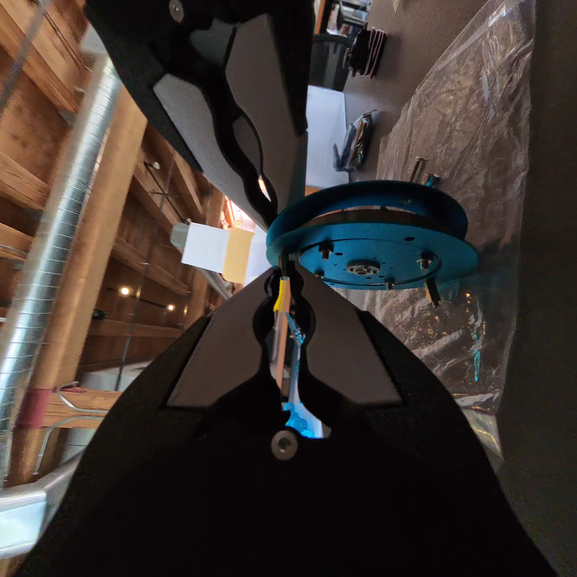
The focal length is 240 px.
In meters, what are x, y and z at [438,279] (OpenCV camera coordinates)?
(0.093, -0.006, 0.151)

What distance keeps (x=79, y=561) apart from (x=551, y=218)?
0.175 m

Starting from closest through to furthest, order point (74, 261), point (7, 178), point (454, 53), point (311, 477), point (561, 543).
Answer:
point (311, 477) < point (561, 543) < point (454, 53) < point (7, 178) < point (74, 261)

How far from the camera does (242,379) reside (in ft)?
0.228

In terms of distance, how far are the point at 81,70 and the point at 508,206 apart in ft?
14.585

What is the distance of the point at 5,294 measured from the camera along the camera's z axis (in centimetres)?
242.3

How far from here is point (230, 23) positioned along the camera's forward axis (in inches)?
3.65

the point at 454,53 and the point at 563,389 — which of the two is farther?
the point at 454,53

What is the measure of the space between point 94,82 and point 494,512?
3.896m

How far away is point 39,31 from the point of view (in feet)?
7.073

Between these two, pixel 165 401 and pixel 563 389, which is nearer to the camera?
pixel 165 401

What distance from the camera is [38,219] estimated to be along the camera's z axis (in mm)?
2583

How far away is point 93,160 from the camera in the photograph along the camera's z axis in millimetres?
2459

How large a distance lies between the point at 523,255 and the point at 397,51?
1.046 ft

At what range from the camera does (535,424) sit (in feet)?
0.326

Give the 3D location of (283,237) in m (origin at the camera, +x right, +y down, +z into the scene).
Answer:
(-0.003, -0.027, 0.127)

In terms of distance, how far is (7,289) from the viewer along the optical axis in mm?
2435

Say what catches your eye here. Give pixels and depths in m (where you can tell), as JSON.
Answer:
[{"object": "yellow-brass standoff", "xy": [280, 290]}, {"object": "blue double-disc assembly", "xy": [374, 249], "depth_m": 0.125}, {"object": "clear plastic bag", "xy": [468, 125]}, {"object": "white box", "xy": [325, 137], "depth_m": 0.460}]
